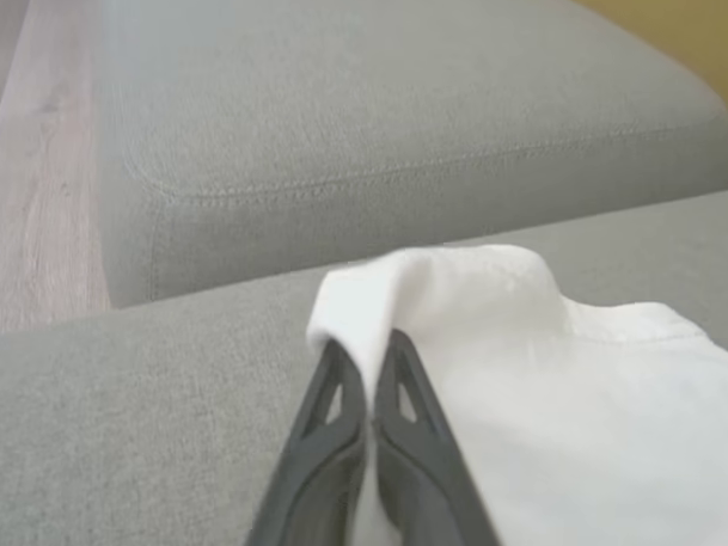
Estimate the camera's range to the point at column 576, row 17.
639 mm
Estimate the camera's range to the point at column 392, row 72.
484 mm
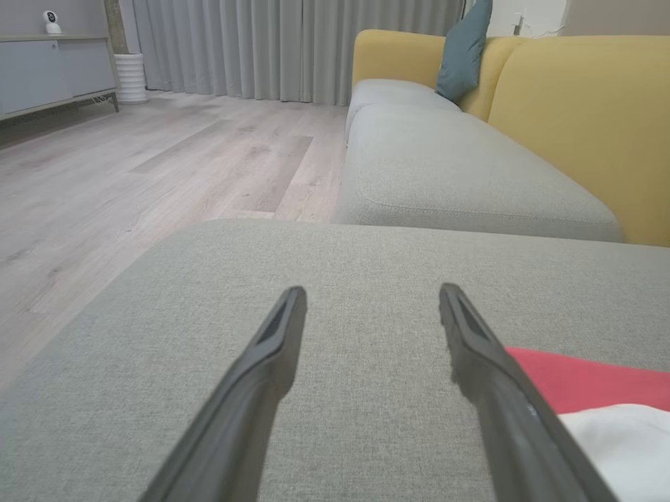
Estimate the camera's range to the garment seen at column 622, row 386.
212 mm
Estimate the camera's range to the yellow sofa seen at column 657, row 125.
599 mm
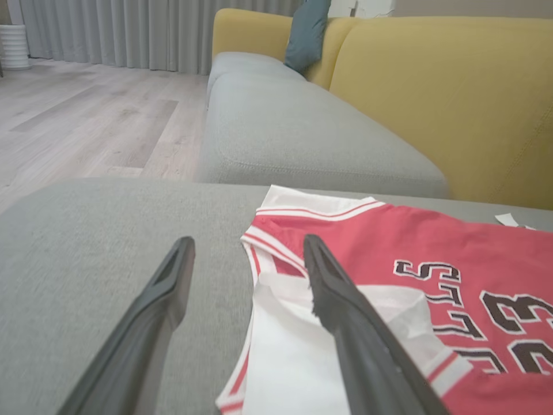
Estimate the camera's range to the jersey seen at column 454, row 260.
297 mm
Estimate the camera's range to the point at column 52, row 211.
283 mm
